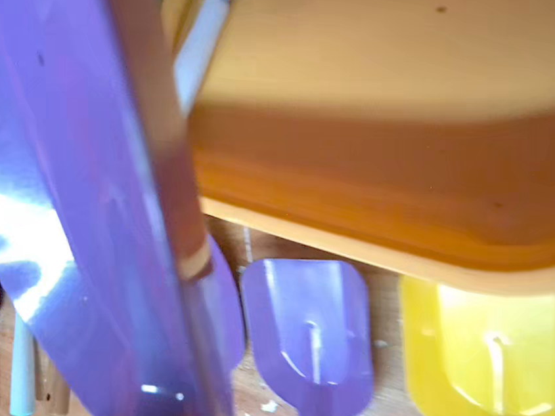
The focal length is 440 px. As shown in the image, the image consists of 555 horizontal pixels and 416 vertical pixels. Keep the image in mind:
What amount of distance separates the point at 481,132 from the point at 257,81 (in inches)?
4.87

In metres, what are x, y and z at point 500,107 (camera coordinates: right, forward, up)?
(0.093, 0.241, 0.041)

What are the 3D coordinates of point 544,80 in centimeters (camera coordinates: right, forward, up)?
(10.6, 23.4, 5.0)

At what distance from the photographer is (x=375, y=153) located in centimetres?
26.4

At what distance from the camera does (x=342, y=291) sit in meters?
0.255

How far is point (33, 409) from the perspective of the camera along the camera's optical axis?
398 mm

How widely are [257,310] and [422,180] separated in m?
0.110

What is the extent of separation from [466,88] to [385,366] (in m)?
0.134

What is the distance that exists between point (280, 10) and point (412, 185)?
0.126 m

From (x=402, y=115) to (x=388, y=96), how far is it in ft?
0.039

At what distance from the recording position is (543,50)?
0.770ft

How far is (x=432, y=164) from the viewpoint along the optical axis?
0.252 metres

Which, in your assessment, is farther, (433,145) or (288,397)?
(288,397)

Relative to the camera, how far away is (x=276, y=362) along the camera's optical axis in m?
0.280

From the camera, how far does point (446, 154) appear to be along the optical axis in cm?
24.9

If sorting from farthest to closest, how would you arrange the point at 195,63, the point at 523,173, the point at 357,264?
the point at 195,63 → the point at 357,264 → the point at 523,173

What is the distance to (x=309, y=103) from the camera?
11.03 inches

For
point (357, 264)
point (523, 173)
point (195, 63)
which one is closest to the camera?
point (523, 173)

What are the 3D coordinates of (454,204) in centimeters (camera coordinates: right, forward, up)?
(7.8, 24.6, 0.1)

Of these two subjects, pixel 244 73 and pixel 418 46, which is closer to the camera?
pixel 418 46

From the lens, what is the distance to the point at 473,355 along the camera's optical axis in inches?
9.34

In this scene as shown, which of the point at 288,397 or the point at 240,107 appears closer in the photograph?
the point at 288,397

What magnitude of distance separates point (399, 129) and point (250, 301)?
0.390ft
